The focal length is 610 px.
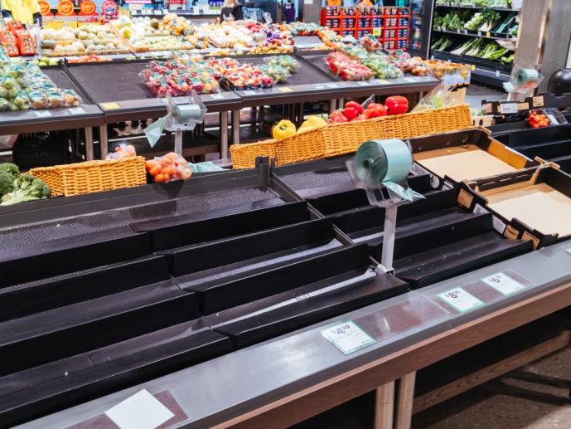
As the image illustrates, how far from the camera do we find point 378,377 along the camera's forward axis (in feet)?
5.84

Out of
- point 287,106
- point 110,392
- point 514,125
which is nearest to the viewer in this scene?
point 110,392

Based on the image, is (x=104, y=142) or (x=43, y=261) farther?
(x=104, y=142)

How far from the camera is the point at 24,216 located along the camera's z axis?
2.04 metres

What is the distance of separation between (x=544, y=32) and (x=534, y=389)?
3079mm

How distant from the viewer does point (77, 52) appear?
5652 millimetres

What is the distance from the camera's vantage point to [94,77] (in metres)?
4.86

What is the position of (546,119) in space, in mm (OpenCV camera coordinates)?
(1475, -536, 3587)

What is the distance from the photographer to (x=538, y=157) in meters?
3.18

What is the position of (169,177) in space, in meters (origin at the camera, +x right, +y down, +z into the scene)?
(-0.45, -0.14, 2.34)

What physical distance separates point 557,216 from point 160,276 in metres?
1.76

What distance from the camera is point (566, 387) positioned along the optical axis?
290 centimetres

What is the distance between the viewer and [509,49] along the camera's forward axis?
9.93 m

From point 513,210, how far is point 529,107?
133 centimetres

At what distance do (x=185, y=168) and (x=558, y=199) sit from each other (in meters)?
1.70

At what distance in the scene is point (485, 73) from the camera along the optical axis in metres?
10.2

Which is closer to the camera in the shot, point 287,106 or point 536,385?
point 536,385

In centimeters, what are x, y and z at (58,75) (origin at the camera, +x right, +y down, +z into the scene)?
(-182, -112, 479)

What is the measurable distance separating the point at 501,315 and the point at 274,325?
0.80 m

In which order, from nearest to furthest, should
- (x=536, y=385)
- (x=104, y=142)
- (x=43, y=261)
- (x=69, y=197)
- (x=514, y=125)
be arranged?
(x=43, y=261) → (x=69, y=197) → (x=536, y=385) → (x=514, y=125) → (x=104, y=142)

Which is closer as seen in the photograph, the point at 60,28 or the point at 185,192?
the point at 185,192

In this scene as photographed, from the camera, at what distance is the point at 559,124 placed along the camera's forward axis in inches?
141

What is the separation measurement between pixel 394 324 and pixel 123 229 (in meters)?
0.94
